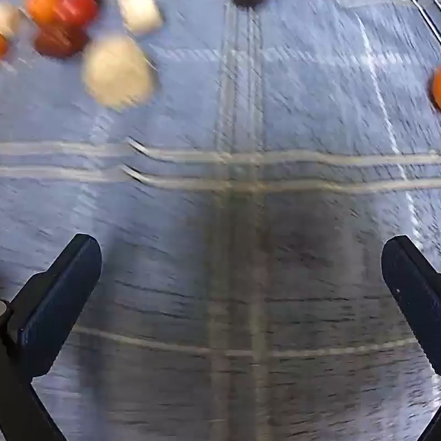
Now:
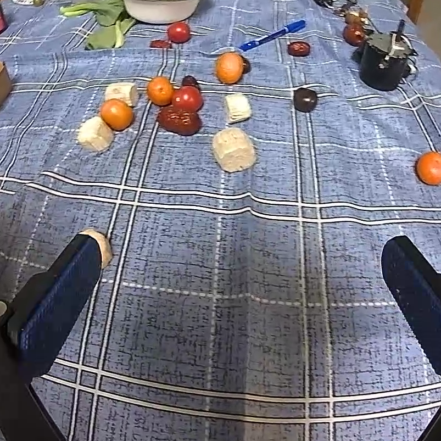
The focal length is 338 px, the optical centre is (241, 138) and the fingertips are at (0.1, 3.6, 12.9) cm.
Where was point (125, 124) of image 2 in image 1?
out of view
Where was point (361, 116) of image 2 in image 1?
[337, 10]
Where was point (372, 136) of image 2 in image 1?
[357, 39]
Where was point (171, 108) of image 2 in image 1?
[52, 25]
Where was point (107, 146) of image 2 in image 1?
out of view
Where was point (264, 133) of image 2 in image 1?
[180, 43]
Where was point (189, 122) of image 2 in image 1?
[69, 40]
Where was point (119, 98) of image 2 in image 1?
out of view
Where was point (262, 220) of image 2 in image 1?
[153, 189]
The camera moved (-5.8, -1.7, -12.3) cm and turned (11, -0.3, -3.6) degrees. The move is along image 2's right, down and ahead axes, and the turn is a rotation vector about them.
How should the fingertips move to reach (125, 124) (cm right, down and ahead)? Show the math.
Match in image 1: out of view, so can't triangulate
Depth ≈ 31.9 cm
Right of the camera ≈ -11.4 cm
Down from the camera ≈ -1.4 cm
Offset = (right, down, depth) - fingertips = (-11.4, -1.4, 31.9) - (0.1, 3.6, 12.9) = (-11.5, -5.0, 19.0) cm
Between the fingers? no
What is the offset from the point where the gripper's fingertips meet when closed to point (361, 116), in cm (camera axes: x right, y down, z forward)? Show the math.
Match in image 1: (337, 10)
Lens distortion: too large to triangulate
Depth ≈ 34.3 cm
Right of the camera ≈ 12.7 cm
Down from the camera ≈ -2.4 cm
Offset = (right, down, depth) - fingertips = (12.7, -2.4, 34.3) - (0.1, 3.6, 12.9) = (12.6, -6.0, 21.4) cm
Between the fingers? no
